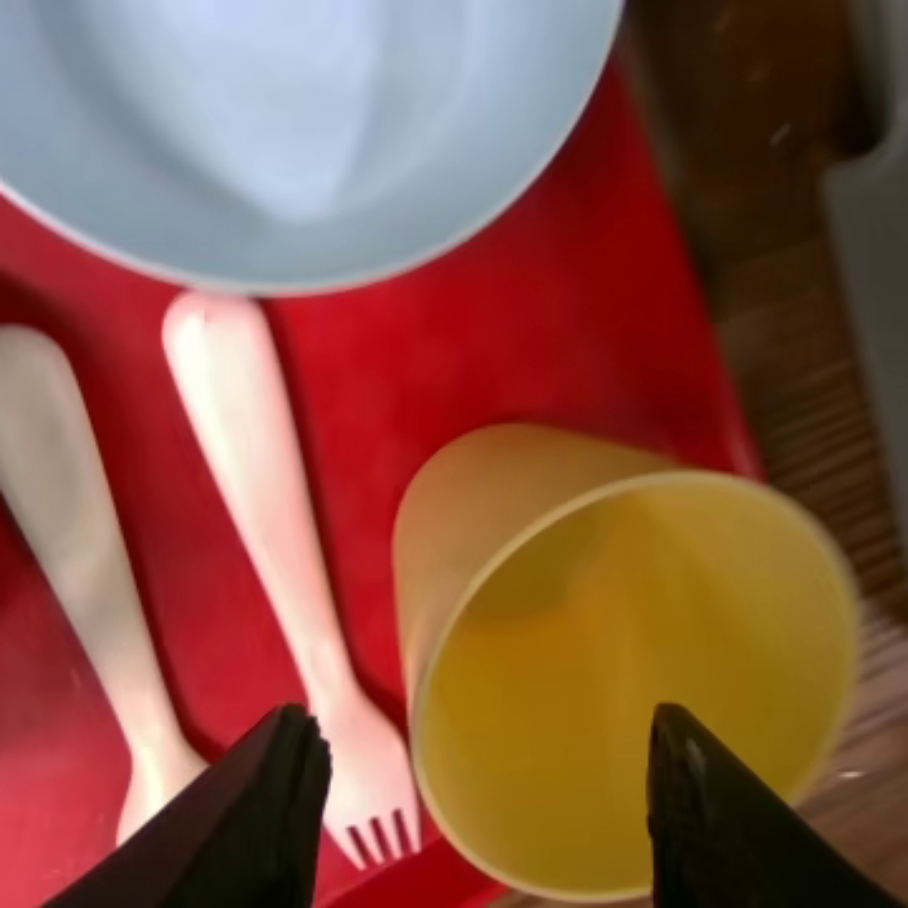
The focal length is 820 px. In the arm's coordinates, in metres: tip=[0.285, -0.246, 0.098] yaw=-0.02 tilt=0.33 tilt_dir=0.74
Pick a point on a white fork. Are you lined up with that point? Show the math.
White fork: pixel (215, 329)
Going straight down, the gripper lands at: (438, 646)
Offset right in the picture ≈ -0.034 m
Offset up in the picture ≈ 0.041 m
Picture right, in the arm's axes = (cos(yaw), sin(yaw)) = (cos(-0.02), sin(-0.02)) = (1.000, -0.020)
Picture up, in the arm's axes = (-sin(yaw), cos(yaw)) = (0.020, 1.000)
Move = offset right * picture right + offset up * picture up = -0.034 * (1.000, -0.020) + 0.041 * (0.020, 1.000) = (-0.033, 0.042) m
Target = tip + move = (0.285, -0.246) + (-0.033, 0.042) = (0.252, -0.204) m
Distance to move = sqrt((-0.033)^2 + 0.042^2) = 0.053 m
Lined up (within 0.02 m)? 0.053 >= 0.02, so no
